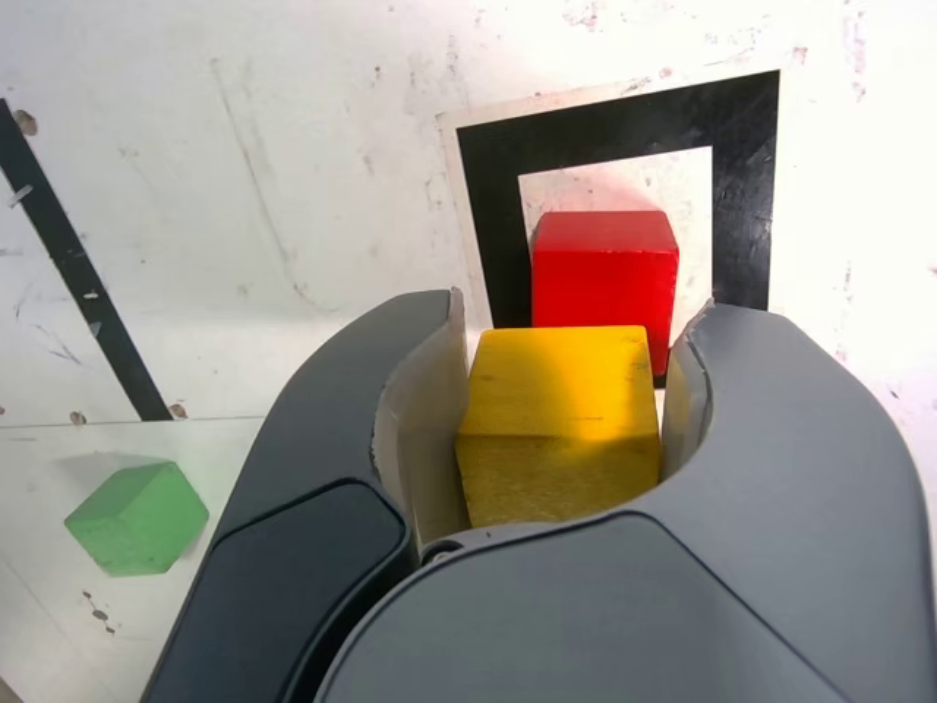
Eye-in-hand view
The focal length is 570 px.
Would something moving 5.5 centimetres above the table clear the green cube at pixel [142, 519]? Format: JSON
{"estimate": true}
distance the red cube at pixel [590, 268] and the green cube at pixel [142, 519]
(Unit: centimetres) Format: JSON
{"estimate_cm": 24.6}
